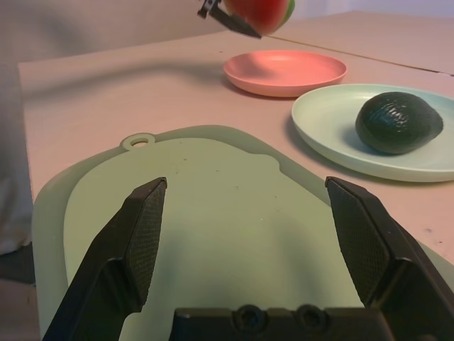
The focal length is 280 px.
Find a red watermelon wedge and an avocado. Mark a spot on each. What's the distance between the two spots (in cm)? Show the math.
Red watermelon wedge: pixel (265, 14), depth ≈ 32.0 cm
Avocado: pixel (396, 122), depth ≈ 21.5 cm
Gap in the image plane ≈ 16.6 cm
Depth gap = 32.0 − 21.5 = 10.5 cm
Total distance = √(gap in the image plane² + depth gap²) = √(16.6² + 10.5²) = 19.6 cm
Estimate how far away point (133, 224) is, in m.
0.090
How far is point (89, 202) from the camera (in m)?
0.208
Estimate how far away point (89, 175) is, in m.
0.235
